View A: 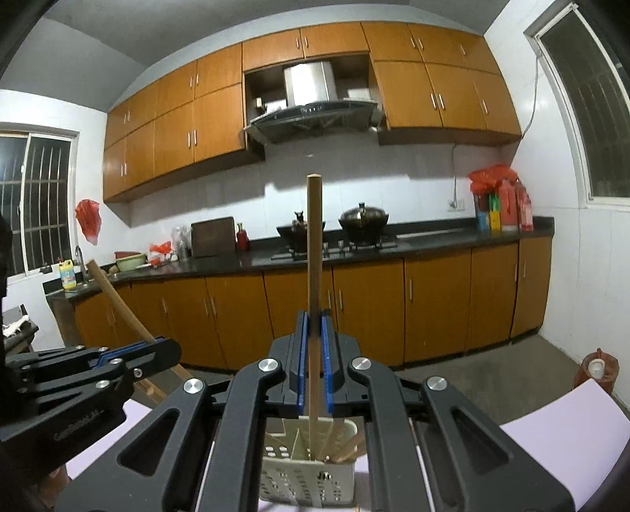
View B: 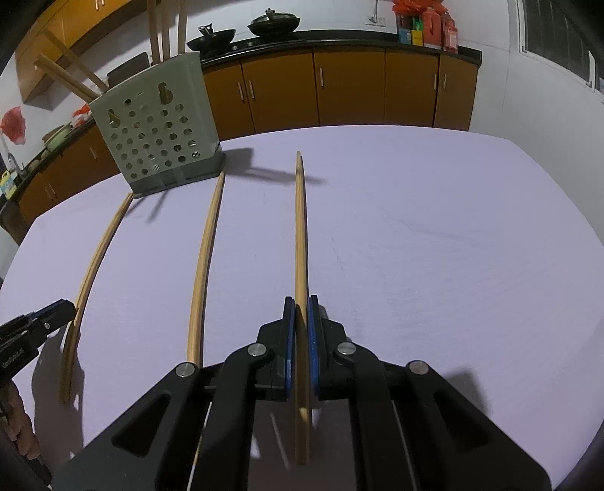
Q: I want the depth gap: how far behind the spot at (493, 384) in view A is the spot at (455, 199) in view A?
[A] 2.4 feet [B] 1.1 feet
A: [A] 2.4 feet
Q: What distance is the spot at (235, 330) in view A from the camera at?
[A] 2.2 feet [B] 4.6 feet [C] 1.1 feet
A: [B] 4.6 feet
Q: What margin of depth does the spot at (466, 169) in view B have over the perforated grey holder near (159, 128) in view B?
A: 0.1 feet
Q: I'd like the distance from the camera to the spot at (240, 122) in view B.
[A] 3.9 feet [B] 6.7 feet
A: [A] 3.9 feet
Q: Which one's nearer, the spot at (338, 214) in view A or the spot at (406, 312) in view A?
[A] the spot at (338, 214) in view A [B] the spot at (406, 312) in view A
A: [B] the spot at (406, 312) in view A
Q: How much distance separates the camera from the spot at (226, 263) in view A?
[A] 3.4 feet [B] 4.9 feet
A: [B] 4.9 feet
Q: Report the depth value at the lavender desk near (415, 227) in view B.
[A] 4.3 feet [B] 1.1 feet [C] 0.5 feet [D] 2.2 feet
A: [C] 0.5 feet
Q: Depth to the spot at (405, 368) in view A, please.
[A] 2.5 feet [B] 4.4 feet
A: [B] 4.4 feet
